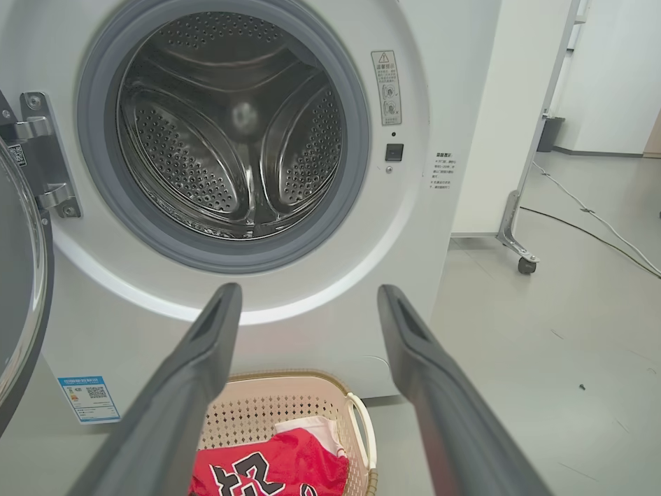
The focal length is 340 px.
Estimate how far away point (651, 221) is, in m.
1.490
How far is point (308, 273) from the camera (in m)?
0.488
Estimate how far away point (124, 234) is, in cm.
42.7
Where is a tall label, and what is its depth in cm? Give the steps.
Pixel: (385, 87)
Edges: (382, 51), (394, 124)
Size in the image = sqrt((394 - 382)**2 + (124 - 51)**2) = 74 px
Actual size ~ 7.7 cm
Distance from the camera = focal length * actual size / size in the image = 340 * 7.7 / 74 = 35.4 cm
